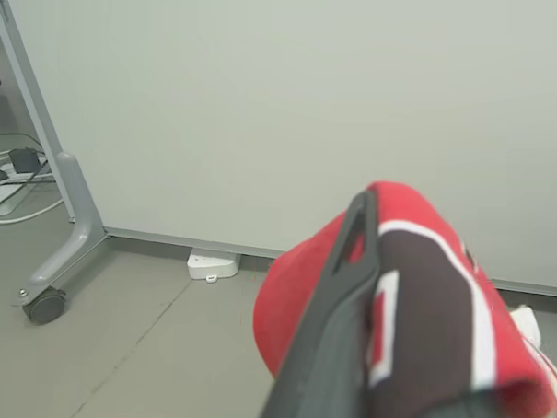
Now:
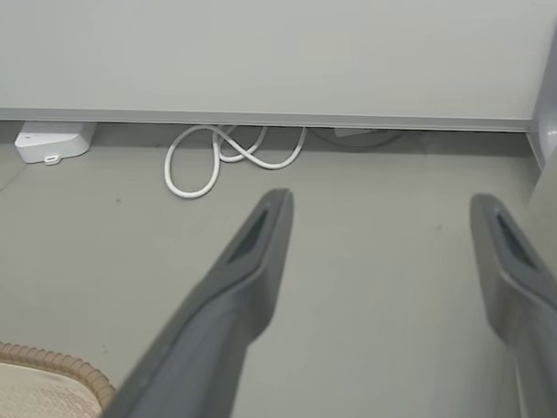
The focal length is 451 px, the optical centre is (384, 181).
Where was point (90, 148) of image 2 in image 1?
[238, 271]
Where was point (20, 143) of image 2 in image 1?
[191, 263]
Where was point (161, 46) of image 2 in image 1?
[314, 212]
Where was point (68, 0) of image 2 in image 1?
[258, 177]
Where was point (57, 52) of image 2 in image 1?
[239, 207]
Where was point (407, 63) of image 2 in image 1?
[495, 241]
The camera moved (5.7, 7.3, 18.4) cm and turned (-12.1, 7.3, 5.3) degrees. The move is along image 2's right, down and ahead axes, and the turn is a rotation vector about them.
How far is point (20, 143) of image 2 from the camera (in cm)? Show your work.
Same point in image 1: (191, 263)
Lens distortion: too large to triangulate
Depth ≈ 63.7 cm
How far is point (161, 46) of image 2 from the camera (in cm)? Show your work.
Same point in image 1: (314, 212)
Lens distortion: small
Without the rotation = (314, 212) rotated by (12.1, -7.3, -5.3) degrees = (252, 125)
Disparity in x = 252 − 161 = 91 px
Pixels from centre = 252 − 384 = -132 px
Depth = (focal length × move right − pixels from centre × move ahead) ÷ disparity = (451 × 5.7 − (-132) × 18.4) ÷ 91 = (2570.7 − (-2428.8)) ÷ 91 = 4999.5 ÷ 91 = 54.9 cm
